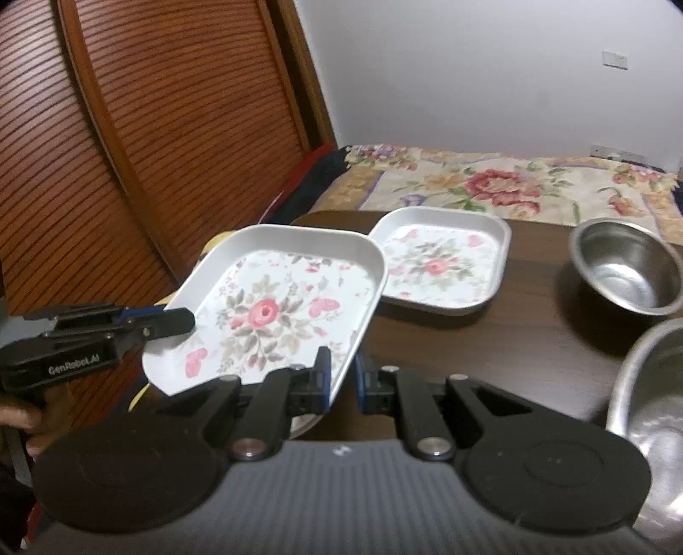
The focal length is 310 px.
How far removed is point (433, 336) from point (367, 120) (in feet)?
6.718

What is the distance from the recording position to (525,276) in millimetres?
268

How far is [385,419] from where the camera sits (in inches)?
7.99

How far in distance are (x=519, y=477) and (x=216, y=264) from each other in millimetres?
218

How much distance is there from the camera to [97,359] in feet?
0.428

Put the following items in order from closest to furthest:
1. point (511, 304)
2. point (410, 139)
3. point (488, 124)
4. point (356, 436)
point (356, 436) < point (511, 304) < point (488, 124) < point (410, 139)

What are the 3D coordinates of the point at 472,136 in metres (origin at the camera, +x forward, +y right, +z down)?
(1.698, 0.793, -0.893)

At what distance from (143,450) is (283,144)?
114.1cm

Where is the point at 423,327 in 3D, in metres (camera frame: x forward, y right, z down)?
(0.258, 0.066, 0.039)

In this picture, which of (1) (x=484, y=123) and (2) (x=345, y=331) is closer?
(2) (x=345, y=331)

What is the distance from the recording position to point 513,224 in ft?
1.082

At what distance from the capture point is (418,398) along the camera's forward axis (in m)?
0.080

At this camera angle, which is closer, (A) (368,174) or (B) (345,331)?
(B) (345,331)

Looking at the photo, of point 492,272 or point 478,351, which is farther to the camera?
point 492,272

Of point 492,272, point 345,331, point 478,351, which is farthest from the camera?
point 492,272

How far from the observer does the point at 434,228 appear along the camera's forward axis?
352 millimetres

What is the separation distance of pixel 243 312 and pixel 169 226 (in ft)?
2.222

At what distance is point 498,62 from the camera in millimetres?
1294

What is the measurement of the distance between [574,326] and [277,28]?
1.226 meters

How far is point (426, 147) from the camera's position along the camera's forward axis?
1.893 metres

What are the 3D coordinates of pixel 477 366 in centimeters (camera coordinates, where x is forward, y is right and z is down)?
(21.6, 10.0, 6.3)

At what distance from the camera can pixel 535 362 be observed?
0.659ft

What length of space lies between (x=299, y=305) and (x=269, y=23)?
114.1 cm
